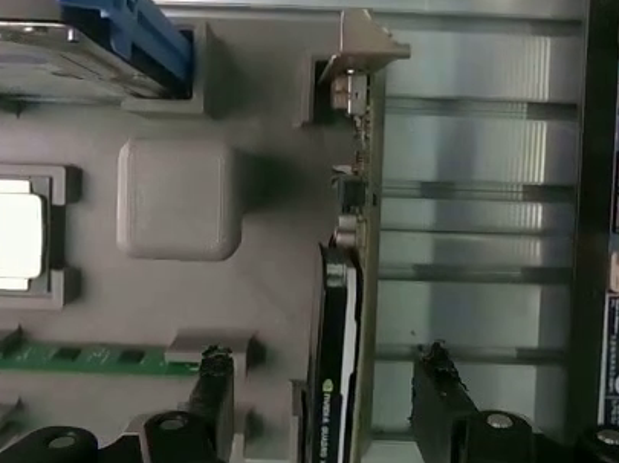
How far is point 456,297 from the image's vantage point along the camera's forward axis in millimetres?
294

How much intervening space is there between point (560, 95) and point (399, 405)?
0.551 feet

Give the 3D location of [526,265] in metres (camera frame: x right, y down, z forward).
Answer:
(0.105, 0.016, 0.293)

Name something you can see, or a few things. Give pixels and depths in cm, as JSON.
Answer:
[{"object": "green memory stick", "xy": [55, 353], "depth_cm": 27.4}, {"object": "gpu", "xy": [338, 335], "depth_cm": 21.2}]

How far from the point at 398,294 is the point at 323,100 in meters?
0.104

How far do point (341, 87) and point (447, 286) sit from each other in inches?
4.81

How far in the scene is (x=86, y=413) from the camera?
0.289 metres

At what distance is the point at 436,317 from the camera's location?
29.5 cm

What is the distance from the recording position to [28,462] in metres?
0.092

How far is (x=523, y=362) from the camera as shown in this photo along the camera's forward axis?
0.298 m

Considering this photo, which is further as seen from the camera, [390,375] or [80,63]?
[390,375]

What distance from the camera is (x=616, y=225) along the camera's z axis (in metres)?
0.270

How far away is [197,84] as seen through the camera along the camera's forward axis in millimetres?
236

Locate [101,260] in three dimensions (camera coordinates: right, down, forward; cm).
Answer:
(-9.8, 1.4, 28.2)

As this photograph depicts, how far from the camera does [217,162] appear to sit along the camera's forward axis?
141 millimetres

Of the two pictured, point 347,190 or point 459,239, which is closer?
point 347,190

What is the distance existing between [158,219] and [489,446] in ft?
0.282

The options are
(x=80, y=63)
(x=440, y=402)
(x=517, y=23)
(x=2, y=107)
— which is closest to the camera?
(x=440, y=402)
